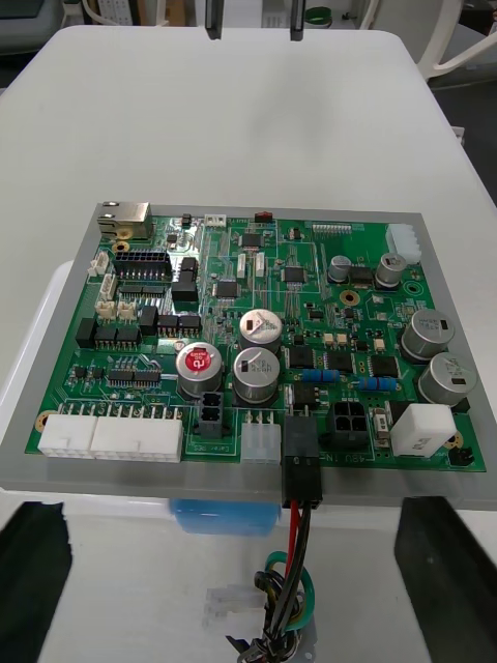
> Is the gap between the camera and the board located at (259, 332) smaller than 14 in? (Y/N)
Y
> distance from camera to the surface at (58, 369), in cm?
17.3 cm
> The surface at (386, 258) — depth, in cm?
19.6 cm
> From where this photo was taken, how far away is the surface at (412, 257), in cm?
20.8 cm
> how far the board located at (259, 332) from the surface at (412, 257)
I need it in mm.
99 mm
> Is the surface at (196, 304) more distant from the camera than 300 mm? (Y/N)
N
